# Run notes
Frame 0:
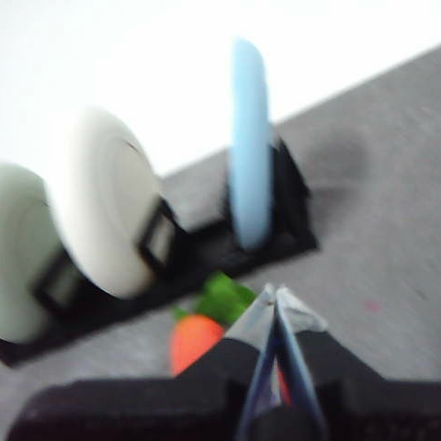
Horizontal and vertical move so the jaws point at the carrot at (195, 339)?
Left 0.062 meters, down 0.130 meters

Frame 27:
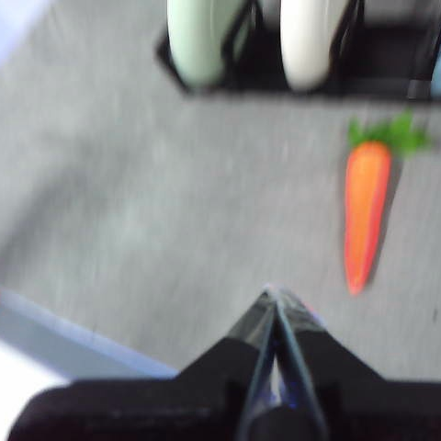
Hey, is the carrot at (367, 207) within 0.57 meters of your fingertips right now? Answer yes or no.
Yes

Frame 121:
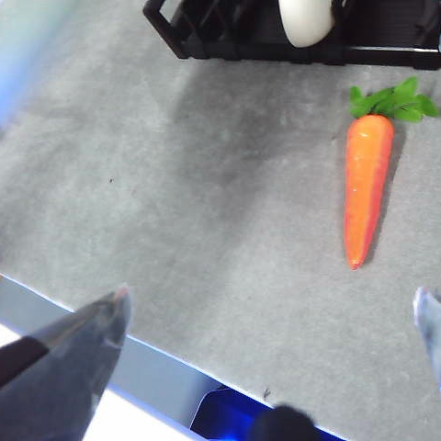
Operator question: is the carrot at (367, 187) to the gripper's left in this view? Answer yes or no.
No

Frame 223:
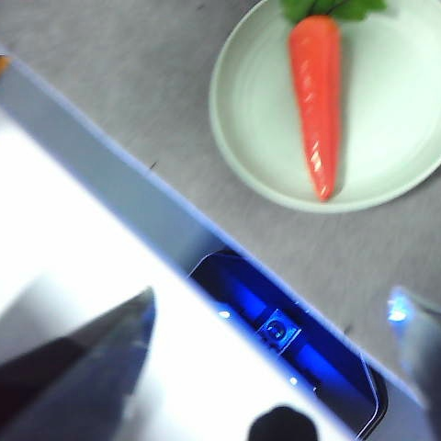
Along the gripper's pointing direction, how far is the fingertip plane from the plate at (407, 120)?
Approximately 0.210 meters

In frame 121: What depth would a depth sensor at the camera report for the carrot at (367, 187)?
Approximately 0.363 meters

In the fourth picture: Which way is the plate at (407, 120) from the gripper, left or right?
Right

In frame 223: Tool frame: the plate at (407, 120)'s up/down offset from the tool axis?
Up 0.027 meters

